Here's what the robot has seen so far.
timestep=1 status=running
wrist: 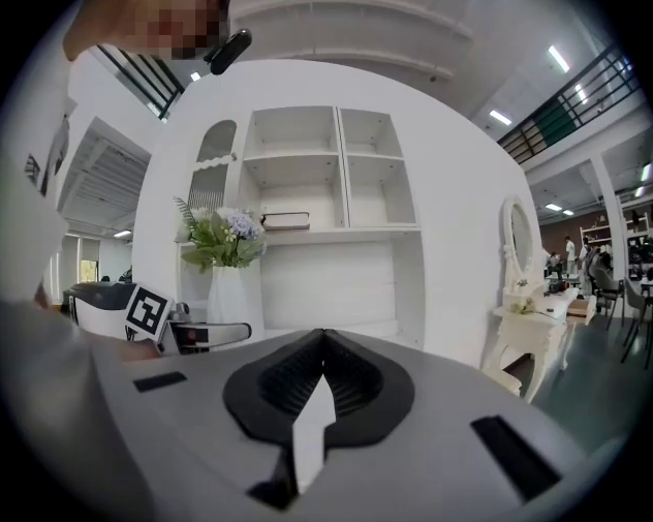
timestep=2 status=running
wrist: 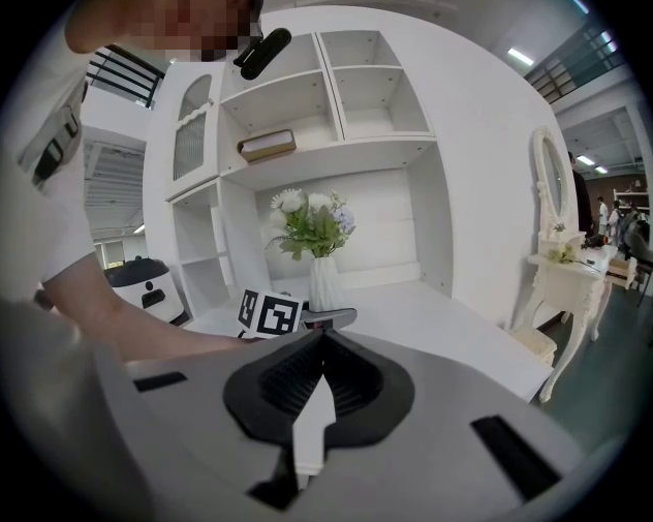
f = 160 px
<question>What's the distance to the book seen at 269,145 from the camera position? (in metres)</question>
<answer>0.350</answer>
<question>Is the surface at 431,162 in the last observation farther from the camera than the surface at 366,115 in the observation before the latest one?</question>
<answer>no</answer>
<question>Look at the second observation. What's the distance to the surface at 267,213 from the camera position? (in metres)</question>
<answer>0.678</answer>
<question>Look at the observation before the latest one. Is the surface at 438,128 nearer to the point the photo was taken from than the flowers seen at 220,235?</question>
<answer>no</answer>
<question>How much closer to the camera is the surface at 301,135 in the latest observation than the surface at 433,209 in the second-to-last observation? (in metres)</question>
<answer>0.189</answer>
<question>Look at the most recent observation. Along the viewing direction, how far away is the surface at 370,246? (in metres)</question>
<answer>0.676</answer>
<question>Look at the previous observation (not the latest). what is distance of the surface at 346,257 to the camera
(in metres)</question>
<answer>0.793</answer>
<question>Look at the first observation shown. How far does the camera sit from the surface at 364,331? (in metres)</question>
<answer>0.764</answer>
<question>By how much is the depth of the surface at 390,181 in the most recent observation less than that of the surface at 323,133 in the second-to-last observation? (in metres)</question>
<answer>0.123</answer>
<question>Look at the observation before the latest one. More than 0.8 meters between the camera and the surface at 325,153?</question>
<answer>no</answer>
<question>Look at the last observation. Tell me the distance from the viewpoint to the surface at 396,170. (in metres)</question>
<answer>0.597</answer>
